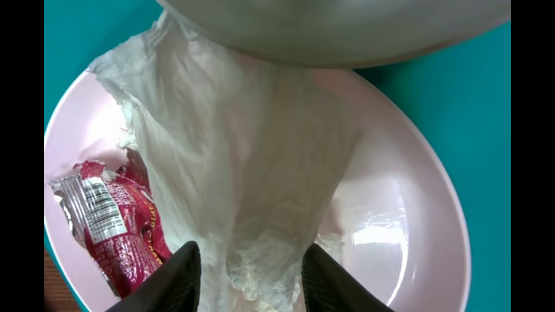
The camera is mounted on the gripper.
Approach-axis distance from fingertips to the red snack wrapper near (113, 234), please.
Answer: 3.9 centimetres ahead.
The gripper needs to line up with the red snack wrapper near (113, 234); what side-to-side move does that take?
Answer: From here, 6.9 centimetres to the left.
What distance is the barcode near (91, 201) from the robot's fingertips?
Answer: 8.9 centimetres.
